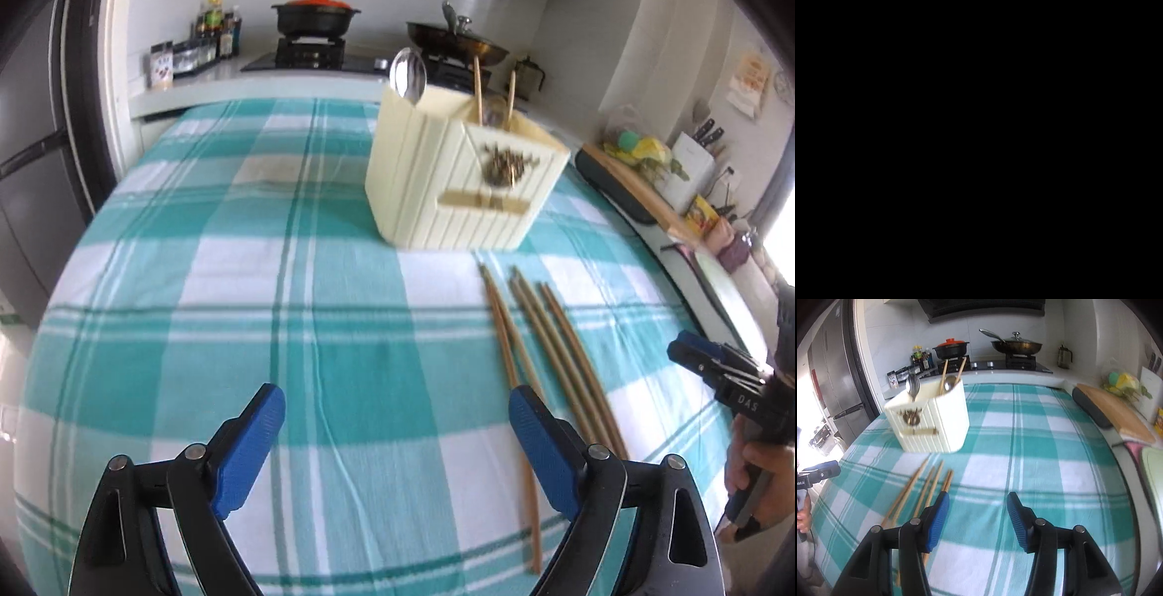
Q: What is the range offset of the point at 881,423 behind the point at 1043,490 (millimetres)? A rough figure will do.
A: It's 262 millimetres farther away.
Q: Depth to the point at 1036,414, please. Give it in millimetres. A rough figure will do.
A: The point at 1036,414 sits about 372 millimetres away.
Q: Quick one: depth of the holder near 927,422 (millimetres)? A rough figure will do.
A: Close to 241 millimetres.
